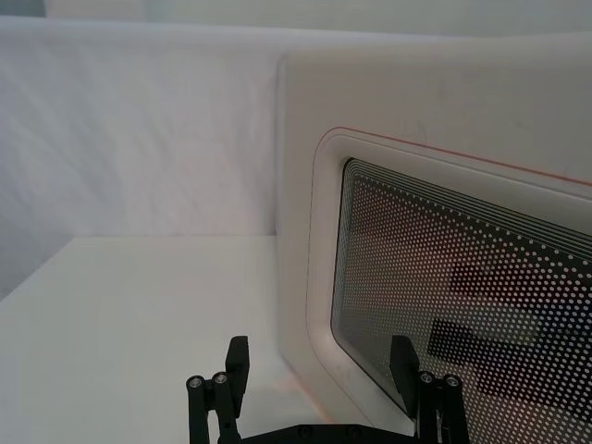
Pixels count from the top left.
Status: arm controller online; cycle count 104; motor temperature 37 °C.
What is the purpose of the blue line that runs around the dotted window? The line around the dotted window is red rather than blue, and its purpose is not evident from the photo.
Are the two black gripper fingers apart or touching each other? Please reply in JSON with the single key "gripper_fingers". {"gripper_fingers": "apart"}
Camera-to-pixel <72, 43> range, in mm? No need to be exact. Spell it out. Four hundred forty-seven millimetres.
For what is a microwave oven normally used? A microwave oven is normally used for heating or cooking food.
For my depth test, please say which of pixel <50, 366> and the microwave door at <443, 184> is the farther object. Pixel <50, 366>.
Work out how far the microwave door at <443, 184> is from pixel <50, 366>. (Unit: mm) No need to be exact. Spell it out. Three hundred thirty-eight millimetres.
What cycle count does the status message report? The status message reports a cycle count of 104.
